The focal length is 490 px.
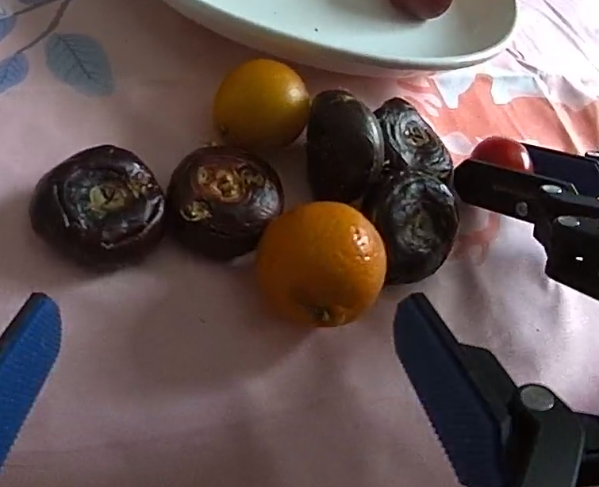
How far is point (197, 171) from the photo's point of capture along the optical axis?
15.9 cm

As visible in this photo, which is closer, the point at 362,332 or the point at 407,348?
the point at 407,348

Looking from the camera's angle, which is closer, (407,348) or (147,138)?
(407,348)

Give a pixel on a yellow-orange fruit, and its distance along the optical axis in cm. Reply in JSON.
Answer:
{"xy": [262, 103], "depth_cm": 16.9}

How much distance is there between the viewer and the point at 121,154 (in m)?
0.154

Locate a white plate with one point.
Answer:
[305,36]

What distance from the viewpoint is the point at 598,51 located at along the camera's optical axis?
12.47 inches

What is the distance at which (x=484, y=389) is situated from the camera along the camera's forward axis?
0.085 m

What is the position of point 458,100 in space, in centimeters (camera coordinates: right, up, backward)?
(8.7, 7.3, -24.3)

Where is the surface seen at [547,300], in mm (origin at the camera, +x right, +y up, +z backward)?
(113, -29, -201)

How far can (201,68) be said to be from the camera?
0.202 m

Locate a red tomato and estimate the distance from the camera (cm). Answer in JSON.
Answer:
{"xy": [504, 155], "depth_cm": 19.6}

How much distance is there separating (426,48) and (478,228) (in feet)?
0.340

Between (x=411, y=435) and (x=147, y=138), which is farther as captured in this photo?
(x=147, y=138)

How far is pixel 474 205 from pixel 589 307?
0.085 metres

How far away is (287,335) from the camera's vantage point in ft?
0.533

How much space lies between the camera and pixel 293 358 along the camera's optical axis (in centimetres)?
16.0

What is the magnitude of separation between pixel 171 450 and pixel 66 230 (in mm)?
75

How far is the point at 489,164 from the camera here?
18.5 centimetres

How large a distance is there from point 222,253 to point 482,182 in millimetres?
106
